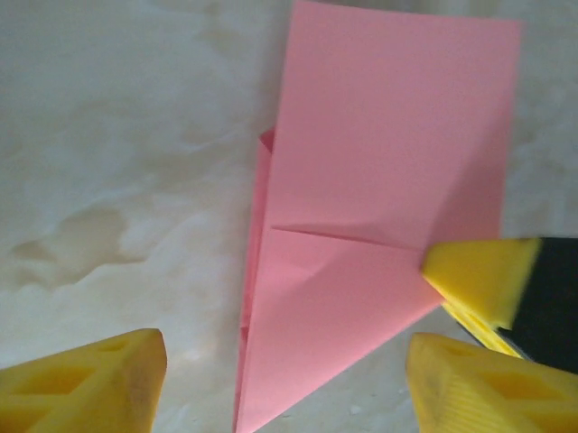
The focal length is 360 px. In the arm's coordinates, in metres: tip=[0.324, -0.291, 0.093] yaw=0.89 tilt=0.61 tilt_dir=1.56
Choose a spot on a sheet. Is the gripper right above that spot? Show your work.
Sheet: pixel (388, 153)
Where the gripper would land: (202, 280)
Error right in the image ≈ 0.064 m
Error up in the image ≈ 0.057 m
Image right, in the arm's axes = (cos(yaw), sin(yaw)) = (cos(0.89), sin(0.89)) = (0.629, 0.777)
Image up, in the arm's axes = (-sin(yaw), cos(yaw)) = (-0.777, 0.629)
Move = error right × image right + error up × image up = 0.064 × (0.629, 0.777) + 0.057 × (-0.777, 0.629) = (-0.004, 0.086) m
New position = tip + move = (0.324, -0.291) + (-0.004, 0.086) = (0.320, -0.205) m
Distance to move = √((-0.004)² + 0.086²) = 0.086 m
Lined up (within 0.02 m)? 0.086 ≥ 0.02, so no
